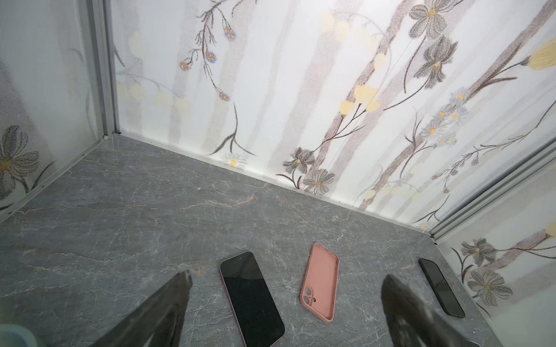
From the gripper, is the black phone toward the left or right edge of the image?
left

Toward which side of the picture must the empty pink phone case at (320, 282) be pushed to come into line with the gripper?
left

In the camera frame, which vertical direction should the end effector take to reach the black phone: down or up?
down

